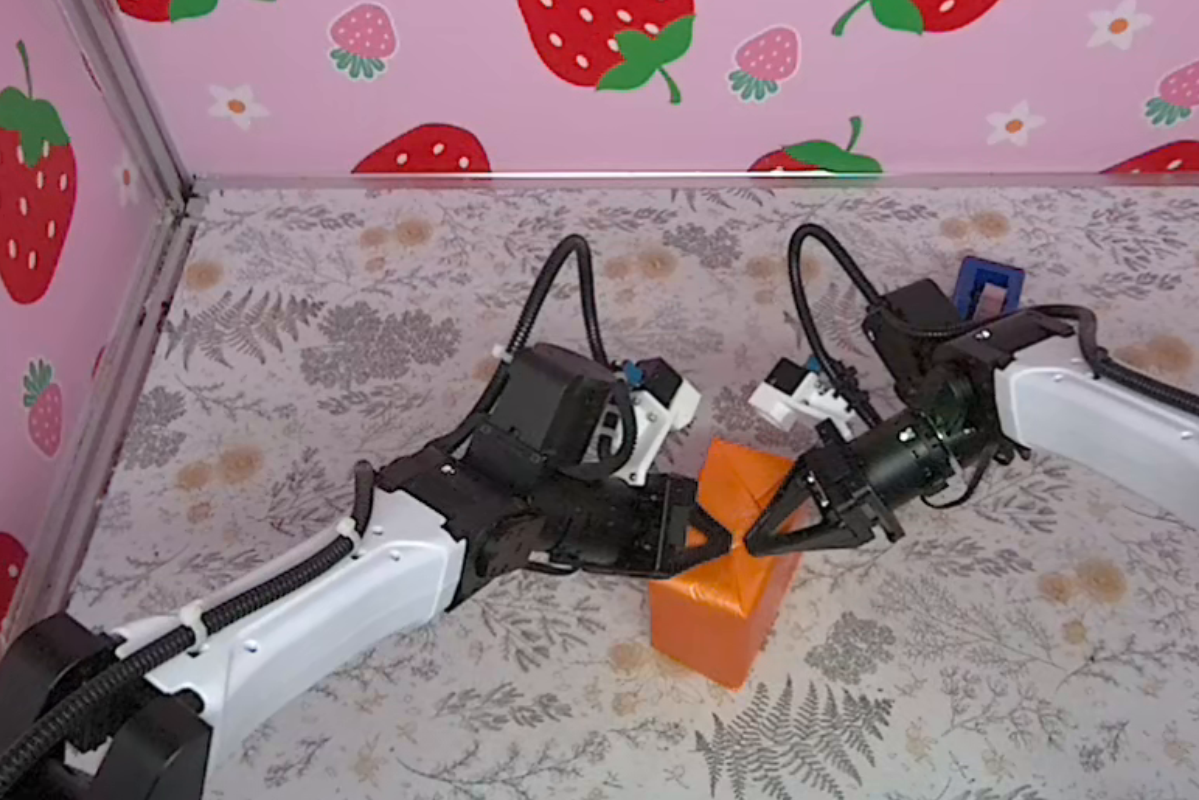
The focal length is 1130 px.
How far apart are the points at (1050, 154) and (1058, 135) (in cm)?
2.3
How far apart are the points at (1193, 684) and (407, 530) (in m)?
0.658
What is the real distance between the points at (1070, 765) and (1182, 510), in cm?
36.9
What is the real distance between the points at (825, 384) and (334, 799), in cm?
47.6
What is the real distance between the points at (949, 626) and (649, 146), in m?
0.594
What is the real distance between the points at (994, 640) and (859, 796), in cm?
17.1
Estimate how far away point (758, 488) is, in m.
0.853
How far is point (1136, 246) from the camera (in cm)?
119.3
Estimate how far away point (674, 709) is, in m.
0.881
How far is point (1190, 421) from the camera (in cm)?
57.7
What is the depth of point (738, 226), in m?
1.210
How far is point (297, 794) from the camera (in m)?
0.840
